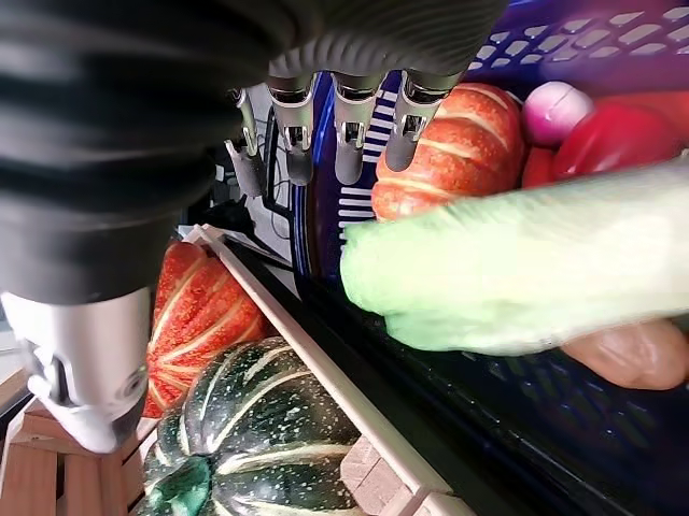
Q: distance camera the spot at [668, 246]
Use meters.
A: around 0.133 m
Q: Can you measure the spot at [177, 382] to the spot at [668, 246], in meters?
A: around 0.399 m
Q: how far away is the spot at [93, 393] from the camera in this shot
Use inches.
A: around 2.5 in
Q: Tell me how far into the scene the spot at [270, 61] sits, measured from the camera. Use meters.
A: around 0.061 m
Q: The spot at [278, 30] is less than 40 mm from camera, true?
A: no
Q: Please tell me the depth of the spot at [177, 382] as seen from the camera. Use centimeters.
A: around 36.9 cm
